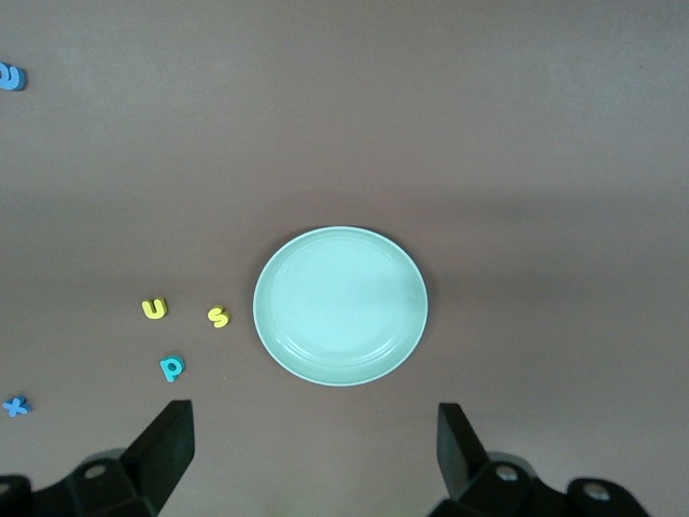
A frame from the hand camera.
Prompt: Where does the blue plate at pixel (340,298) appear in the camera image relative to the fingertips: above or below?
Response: Above

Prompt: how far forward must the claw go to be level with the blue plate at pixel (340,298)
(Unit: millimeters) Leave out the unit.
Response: 325

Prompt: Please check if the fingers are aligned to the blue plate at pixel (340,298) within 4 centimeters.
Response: Yes

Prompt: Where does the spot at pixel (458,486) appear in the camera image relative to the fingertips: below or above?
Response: Below

